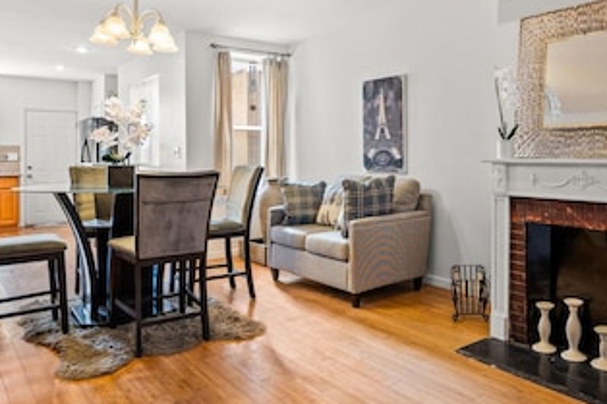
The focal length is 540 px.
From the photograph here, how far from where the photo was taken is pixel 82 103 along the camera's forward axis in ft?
32.5

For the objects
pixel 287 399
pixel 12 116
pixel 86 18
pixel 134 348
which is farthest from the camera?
pixel 12 116

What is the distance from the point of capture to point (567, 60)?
2842 millimetres

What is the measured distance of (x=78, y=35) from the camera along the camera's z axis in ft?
21.0

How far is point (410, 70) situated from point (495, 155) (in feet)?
4.17

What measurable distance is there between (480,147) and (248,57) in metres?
3.39

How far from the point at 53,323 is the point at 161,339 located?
854 mm

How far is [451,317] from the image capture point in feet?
12.2

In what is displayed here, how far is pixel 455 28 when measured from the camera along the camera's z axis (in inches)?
166

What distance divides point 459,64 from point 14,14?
4.29 m

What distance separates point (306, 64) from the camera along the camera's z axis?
6181mm

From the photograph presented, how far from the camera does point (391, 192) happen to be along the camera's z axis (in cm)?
434

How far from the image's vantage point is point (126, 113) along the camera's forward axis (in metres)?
4.06

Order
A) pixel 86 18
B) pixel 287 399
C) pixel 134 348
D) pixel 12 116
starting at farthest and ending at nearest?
pixel 12 116, pixel 86 18, pixel 134 348, pixel 287 399

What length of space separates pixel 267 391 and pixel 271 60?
450 centimetres

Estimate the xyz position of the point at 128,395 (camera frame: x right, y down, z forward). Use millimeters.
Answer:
(-800, 912, 2807)

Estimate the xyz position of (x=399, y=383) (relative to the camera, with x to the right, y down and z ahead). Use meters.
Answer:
(0.50, 0.91, 2.73)

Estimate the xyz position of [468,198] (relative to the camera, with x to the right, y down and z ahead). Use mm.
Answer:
(1364, -34, 4227)

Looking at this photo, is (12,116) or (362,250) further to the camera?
(12,116)

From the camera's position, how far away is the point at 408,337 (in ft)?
11.1

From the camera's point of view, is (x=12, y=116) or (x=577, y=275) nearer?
(x=577, y=275)

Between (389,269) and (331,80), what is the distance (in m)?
2.42
